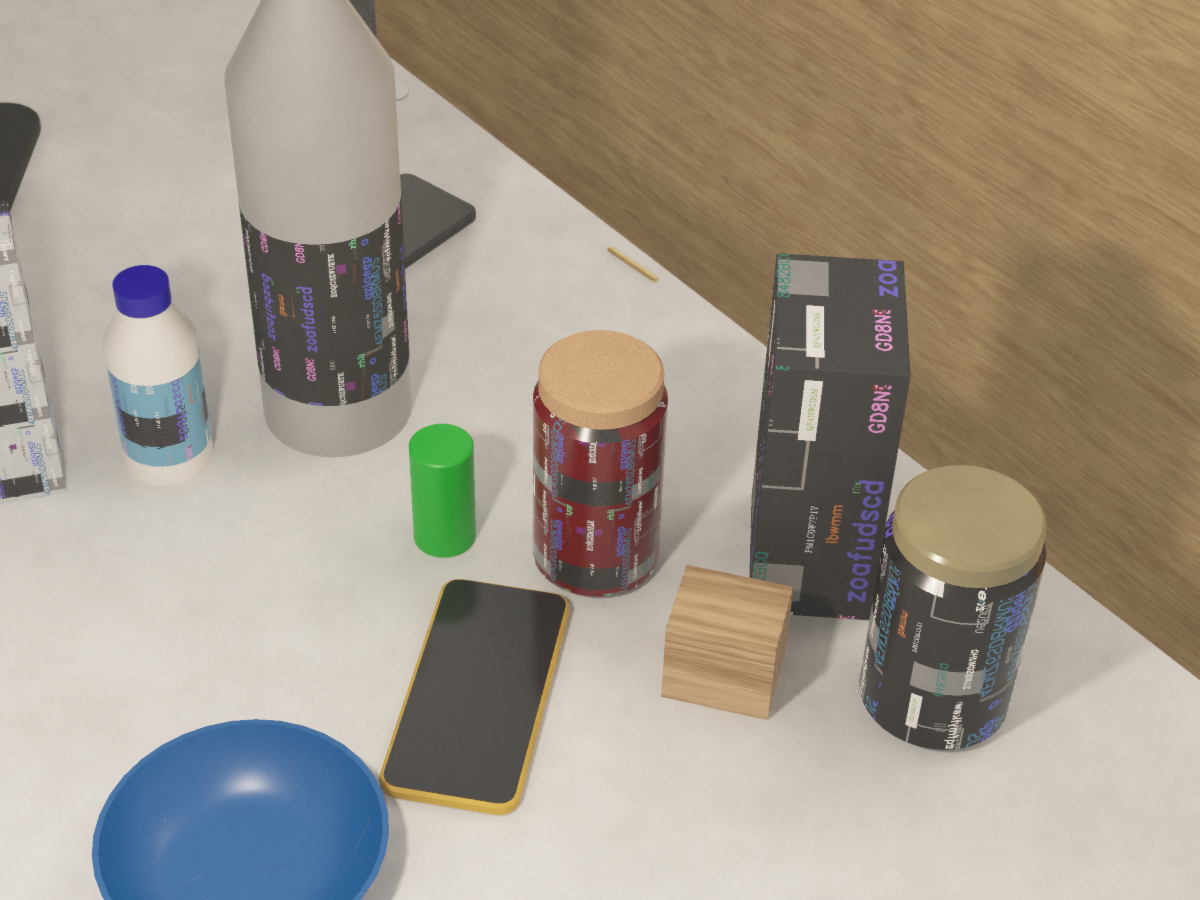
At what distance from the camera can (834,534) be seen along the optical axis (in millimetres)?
1066

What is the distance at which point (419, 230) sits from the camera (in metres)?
1.340

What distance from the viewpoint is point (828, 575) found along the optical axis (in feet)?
3.566

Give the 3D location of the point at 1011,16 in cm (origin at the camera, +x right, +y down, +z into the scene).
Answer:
(27.9, -29.4, 139.1)

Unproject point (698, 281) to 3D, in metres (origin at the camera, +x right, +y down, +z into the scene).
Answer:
(0.088, -0.151, 1.835)

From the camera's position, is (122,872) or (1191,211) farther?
(1191,211)

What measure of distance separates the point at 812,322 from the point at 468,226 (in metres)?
0.401

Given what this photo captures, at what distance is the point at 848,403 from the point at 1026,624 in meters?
0.138

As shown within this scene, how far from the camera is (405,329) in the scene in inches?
46.23

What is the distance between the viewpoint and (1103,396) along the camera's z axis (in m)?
1.478

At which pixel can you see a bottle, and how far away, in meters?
(156, 381), 1.119 meters

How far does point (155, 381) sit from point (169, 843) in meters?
0.265

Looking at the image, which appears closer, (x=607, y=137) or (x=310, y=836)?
(x=310, y=836)

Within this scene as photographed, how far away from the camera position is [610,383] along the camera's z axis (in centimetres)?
103.5

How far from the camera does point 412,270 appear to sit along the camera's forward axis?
132.2cm

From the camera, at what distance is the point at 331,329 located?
1128 mm

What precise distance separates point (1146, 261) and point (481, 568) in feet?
1.773

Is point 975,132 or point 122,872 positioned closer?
point 122,872
